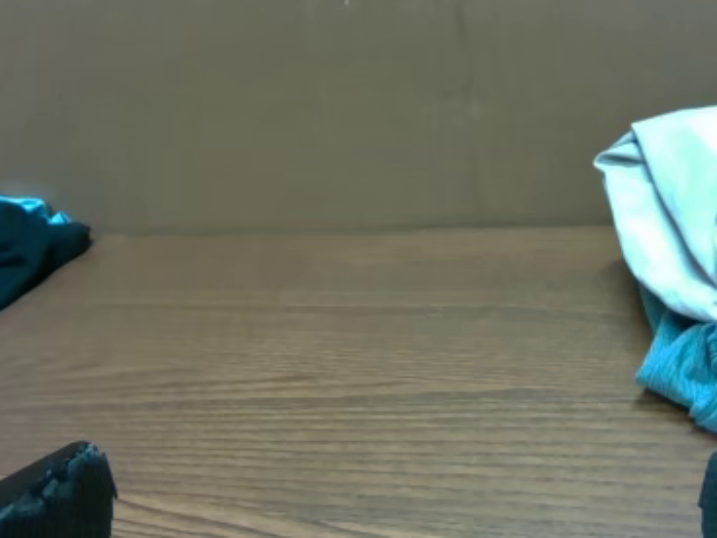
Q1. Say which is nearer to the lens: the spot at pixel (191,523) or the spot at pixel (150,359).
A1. spot at pixel (191,523)

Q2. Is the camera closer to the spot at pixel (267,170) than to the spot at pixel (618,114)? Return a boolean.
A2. false

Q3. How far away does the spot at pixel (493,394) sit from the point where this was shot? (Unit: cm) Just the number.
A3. 40.4

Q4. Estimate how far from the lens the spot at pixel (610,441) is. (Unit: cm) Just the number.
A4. 34.9

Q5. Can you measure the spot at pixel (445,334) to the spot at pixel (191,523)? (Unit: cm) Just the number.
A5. 21.8

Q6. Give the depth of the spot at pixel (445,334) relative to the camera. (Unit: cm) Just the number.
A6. 47.8

